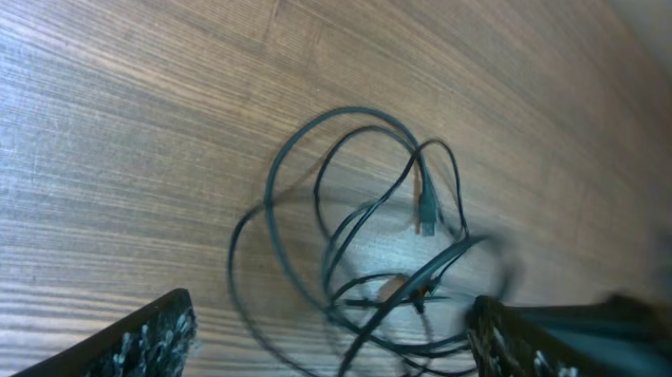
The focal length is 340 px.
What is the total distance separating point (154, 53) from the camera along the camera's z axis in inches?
8.15

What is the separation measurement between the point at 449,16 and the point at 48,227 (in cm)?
36.6

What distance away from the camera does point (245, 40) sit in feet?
0.774

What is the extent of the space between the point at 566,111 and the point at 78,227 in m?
0.545

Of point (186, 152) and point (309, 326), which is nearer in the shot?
point (186, 152)

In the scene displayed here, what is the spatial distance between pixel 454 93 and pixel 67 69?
311 mm

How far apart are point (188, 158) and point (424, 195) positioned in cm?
20.6

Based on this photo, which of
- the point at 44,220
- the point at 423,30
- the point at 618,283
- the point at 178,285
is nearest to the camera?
the point at 44,220

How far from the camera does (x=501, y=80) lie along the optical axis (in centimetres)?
38.4

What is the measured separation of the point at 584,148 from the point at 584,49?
143 millimetres

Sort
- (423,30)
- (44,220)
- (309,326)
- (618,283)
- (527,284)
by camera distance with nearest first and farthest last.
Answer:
(44,220), (309,326), (423,30), (527,284), (618,283)

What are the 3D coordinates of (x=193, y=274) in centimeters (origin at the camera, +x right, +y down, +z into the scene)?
(-9.1, 5.5, 21.8)

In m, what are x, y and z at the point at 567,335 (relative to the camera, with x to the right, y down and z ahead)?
(0.112, 0.071, 0.163)

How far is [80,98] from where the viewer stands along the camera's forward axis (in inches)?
7.41

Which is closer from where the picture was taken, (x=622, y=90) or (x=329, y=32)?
(x=329, y=32)

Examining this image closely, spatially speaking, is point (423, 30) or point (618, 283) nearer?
point (423, 30)

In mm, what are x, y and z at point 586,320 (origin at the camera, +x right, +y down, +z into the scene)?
(128, 67, 172)

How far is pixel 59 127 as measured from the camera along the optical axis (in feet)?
0.601

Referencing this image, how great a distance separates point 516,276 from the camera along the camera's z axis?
0.397 metres

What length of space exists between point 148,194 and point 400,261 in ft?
0.683

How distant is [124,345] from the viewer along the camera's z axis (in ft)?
0.217

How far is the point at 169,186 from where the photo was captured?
8.30 inches

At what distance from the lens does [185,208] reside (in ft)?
0.707
